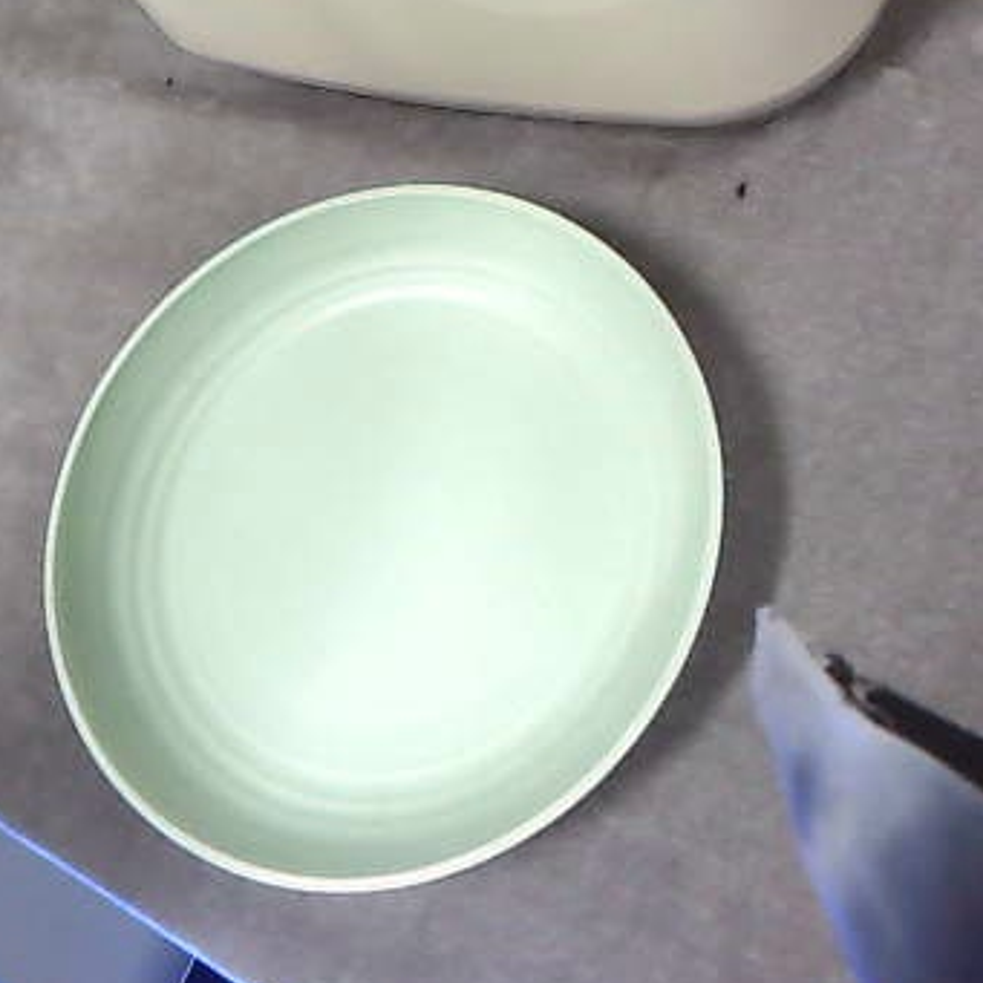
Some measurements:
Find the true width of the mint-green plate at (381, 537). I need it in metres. ~0.199 meters.
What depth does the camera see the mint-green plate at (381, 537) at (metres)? ~0.376 meters.
